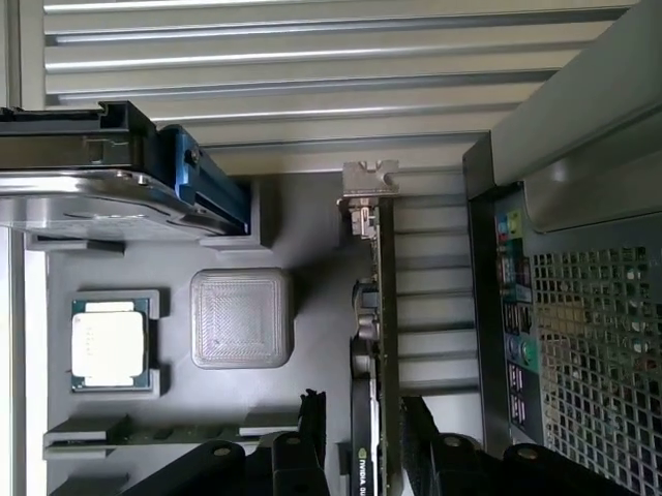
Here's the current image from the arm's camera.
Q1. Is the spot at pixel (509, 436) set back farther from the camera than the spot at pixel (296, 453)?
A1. Yes

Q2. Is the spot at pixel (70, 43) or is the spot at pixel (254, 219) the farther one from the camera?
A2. The spot at pixel (70, 43)

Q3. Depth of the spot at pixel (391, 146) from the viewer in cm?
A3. 26.7 cm

